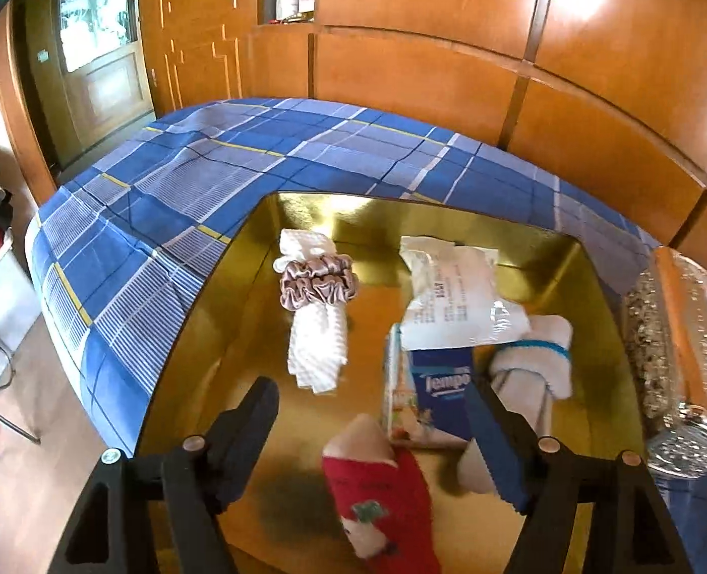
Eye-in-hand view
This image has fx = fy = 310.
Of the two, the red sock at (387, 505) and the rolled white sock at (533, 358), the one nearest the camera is the red sock.
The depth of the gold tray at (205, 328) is 17.7 centimetres.
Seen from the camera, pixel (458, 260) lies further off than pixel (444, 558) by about 7.3 centimetres.
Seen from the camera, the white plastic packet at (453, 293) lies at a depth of 17.1 centimetres.
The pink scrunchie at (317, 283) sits 18.8 centimetres from the camera.
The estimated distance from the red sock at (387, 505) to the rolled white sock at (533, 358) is 11.5 centimetres.
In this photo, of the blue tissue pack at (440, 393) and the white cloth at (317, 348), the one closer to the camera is the blue tissue pack.
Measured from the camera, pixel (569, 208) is 33.5 centimetres away.
